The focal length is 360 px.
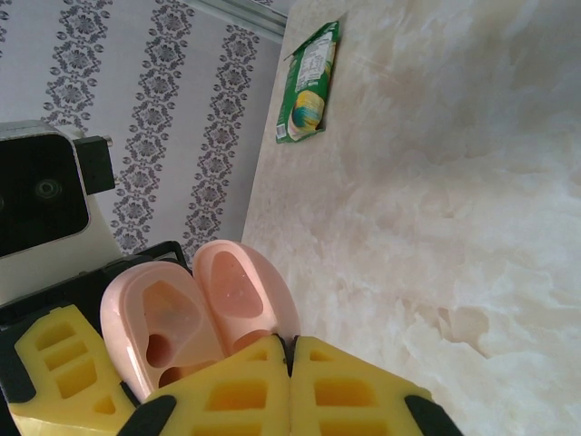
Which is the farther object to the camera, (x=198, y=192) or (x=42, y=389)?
(x=198, y=192)

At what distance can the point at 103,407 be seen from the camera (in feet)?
0.296

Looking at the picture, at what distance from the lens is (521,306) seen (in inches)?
7.91

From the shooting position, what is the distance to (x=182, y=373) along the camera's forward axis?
0.094 meters

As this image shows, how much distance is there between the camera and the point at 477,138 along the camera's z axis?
248mm

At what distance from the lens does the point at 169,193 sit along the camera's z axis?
0.694 metres

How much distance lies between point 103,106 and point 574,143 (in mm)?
677

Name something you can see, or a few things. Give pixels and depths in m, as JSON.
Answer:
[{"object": "empty cavities", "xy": [164, 331], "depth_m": 0.098}]

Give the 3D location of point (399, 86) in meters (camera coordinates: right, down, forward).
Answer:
(0.103, -0.128, 0.336)

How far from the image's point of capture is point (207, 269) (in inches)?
4.13

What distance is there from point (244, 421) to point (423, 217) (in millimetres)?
253

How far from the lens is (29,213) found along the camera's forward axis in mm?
132

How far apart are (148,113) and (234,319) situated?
656 millimetres

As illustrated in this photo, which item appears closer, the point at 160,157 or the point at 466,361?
the point at 466,361

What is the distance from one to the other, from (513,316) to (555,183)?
3.10 inches

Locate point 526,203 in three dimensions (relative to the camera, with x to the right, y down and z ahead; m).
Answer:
(0.139, -0.011, 0.208)

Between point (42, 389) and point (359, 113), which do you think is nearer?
point (42, 389)

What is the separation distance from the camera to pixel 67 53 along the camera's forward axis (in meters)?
0.600
